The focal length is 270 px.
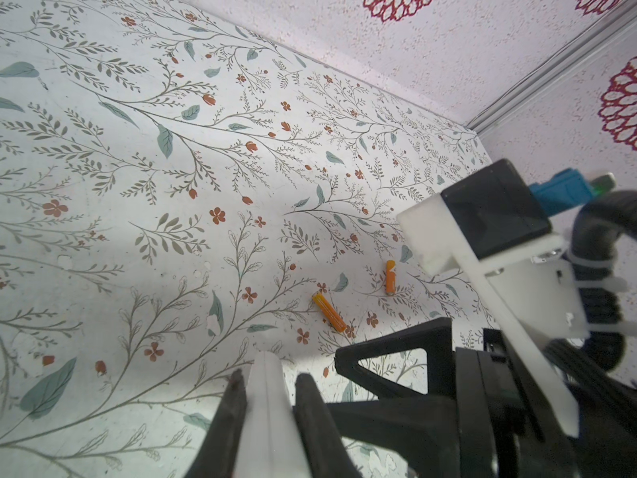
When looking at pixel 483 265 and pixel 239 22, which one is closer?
pixel 483 265

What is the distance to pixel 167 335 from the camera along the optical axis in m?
0.187

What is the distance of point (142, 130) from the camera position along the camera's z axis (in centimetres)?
23.9

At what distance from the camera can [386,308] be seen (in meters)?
0.331

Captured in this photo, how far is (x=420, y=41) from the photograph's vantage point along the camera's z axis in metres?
0.578

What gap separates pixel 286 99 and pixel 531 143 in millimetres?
654

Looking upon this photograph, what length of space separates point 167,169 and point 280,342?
18.6 cm

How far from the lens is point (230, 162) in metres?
0.285

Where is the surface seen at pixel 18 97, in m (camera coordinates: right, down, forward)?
(-0.254, -0.113, 0.185)

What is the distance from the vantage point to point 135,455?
15.2cm

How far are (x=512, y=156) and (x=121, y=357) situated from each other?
2.962ft

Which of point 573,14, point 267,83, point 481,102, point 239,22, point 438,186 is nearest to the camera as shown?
point 267,83

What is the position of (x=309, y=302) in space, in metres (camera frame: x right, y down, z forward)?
(-0.012, 0.060, 0.273)

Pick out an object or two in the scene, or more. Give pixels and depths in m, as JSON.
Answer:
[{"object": "floral-printed tabletop", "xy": [79, 208], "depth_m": 0.183}, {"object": "long white plastic remote control", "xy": [266, 417], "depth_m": 0.069}]

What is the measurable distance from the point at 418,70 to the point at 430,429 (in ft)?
2.299

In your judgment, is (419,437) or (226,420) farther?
(419,437)

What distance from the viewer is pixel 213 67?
1.092 ft

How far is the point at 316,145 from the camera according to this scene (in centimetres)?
38.4
